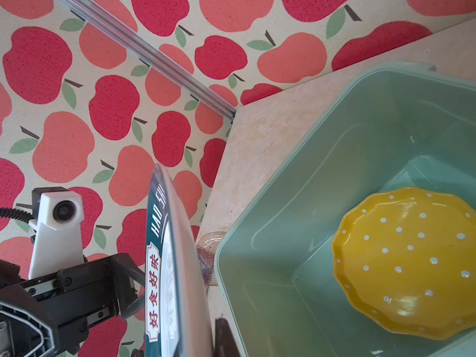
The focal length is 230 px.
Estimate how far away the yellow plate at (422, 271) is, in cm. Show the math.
Actual span ≈ 18.3 cm
Edges: (408, 333), (435, 192)
Span in pixels = sqrt((435 - 408)^2 + (333 - 192)^2) = 144 px
Distance from the camera = focal length * actual span / span in pixels = 230 * 18.3 / 144 = 29.2 cm
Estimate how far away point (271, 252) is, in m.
0.444
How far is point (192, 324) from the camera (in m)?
0.069
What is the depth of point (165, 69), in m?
0.779
